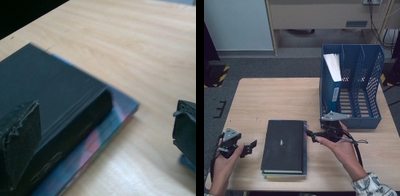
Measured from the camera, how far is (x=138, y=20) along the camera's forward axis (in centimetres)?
38.6

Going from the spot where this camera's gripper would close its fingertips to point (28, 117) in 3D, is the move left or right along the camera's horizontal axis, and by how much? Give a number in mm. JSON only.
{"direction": "left", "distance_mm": 36}

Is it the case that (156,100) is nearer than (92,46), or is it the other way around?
(156,100)

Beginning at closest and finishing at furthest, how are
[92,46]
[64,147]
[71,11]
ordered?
[64,147] < [92,46] < [71,11]

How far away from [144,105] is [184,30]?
195 mm

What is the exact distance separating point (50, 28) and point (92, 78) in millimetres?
302

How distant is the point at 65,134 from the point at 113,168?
0.072 m

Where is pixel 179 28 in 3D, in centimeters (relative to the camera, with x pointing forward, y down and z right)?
(34.4, -13.2, 15.6)

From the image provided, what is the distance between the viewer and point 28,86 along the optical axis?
0.632ft

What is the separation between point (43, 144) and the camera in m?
0.146

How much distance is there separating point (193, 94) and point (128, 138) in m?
0.110

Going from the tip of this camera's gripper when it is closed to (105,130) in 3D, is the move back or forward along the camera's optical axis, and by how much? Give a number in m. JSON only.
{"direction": "forward", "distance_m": 0.078}

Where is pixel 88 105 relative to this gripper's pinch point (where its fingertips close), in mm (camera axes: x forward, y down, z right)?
(55, 0, -14)

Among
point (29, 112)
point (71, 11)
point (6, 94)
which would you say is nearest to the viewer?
point (29, 112)

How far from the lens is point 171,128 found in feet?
0.703

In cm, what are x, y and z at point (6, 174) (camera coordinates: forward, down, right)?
(6.1, 2.7, -3.2)

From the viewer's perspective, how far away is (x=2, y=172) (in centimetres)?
6.0

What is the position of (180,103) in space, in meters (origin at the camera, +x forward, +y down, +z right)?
(0.091, 0.003, 0.042)

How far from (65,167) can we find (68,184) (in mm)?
16

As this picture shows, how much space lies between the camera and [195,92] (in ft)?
0.797

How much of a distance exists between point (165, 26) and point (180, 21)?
0.111 feet

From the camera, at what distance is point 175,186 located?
17.4 cm

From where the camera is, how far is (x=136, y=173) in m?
0.187

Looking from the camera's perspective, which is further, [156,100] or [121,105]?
[156,100]

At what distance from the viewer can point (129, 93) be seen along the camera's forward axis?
259 mm

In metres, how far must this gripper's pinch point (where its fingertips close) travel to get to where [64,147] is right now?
0.074

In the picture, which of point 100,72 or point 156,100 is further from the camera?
point 100,72
